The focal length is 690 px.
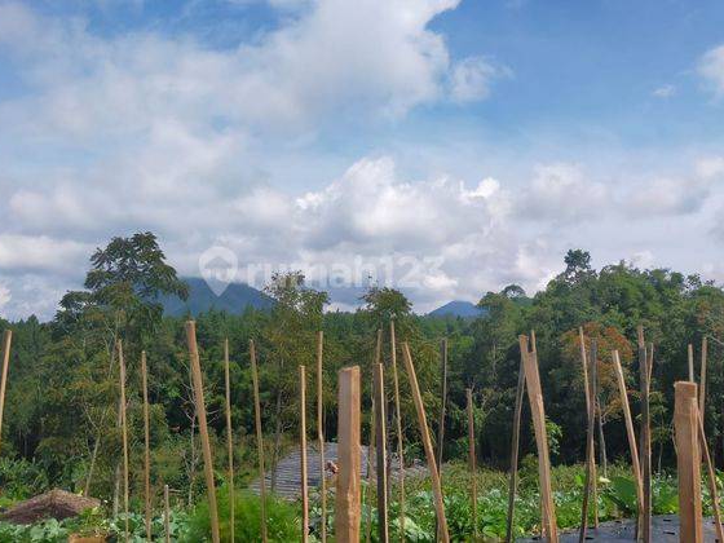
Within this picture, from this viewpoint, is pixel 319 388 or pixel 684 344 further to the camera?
pixel 684 344

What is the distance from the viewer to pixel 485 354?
931 inches

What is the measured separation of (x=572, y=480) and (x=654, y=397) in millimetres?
5017

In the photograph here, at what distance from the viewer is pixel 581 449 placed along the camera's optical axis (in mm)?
19401

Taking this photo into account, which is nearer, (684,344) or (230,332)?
(684,344)

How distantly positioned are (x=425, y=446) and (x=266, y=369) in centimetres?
1316

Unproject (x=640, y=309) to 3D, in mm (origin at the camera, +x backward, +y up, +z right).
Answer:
(-23070, -1248, 9066)

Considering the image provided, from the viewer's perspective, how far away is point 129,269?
12.0 meters

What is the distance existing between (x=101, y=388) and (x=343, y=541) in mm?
9997

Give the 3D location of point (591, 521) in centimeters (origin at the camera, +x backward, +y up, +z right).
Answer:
(-583, -207, 189)

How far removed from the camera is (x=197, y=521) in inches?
160

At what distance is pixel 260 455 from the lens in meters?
3.59

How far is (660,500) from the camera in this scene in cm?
598

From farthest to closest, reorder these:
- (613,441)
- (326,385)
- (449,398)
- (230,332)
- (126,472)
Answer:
1. (230,332)
2. (449,398)
3. (613,441)
4. (326,385)
5. (126,472)

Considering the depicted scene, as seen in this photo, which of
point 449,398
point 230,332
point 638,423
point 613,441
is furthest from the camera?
point 230,332

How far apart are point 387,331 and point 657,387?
9362 millimetres

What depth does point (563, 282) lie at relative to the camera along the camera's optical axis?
25.4 meters

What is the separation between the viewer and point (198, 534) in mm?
4071

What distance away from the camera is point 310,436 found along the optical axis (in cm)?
1463

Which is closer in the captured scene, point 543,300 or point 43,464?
point 43,464

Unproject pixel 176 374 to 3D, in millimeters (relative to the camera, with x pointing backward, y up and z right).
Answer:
(-14666, -2220, -4003)

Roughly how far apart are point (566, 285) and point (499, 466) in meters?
8.13

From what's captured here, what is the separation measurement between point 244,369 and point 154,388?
30.9 feet
